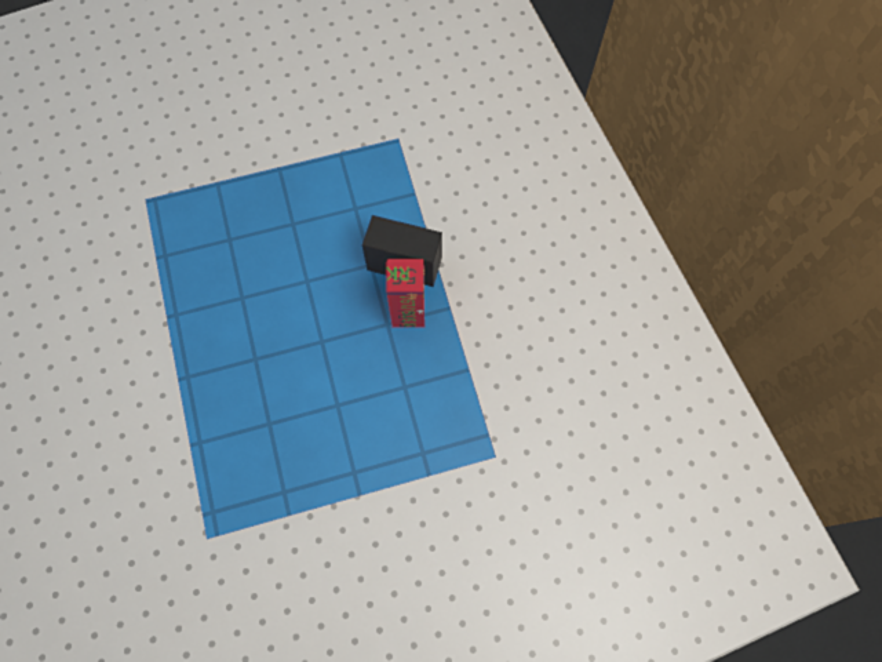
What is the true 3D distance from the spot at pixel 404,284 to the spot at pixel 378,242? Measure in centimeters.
6
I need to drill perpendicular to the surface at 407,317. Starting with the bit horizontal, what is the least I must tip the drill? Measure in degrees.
0
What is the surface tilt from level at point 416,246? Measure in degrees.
0
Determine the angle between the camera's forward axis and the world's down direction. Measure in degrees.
19
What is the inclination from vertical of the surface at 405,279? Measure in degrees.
90
